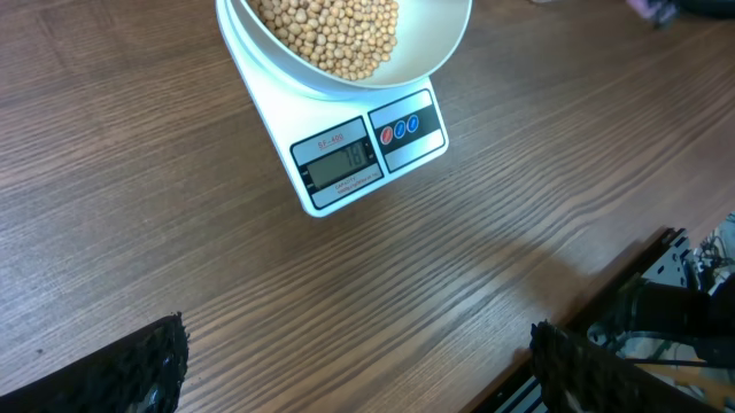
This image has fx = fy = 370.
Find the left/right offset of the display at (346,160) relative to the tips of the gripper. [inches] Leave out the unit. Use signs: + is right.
-0.7
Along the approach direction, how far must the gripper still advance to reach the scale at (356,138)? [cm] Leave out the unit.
22.6
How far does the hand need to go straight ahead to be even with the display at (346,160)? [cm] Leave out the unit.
21.6
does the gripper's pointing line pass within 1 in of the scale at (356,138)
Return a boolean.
true
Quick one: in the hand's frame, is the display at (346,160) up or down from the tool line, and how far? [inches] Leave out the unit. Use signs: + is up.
-1.0
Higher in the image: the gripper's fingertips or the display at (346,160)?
the display at (346,160)
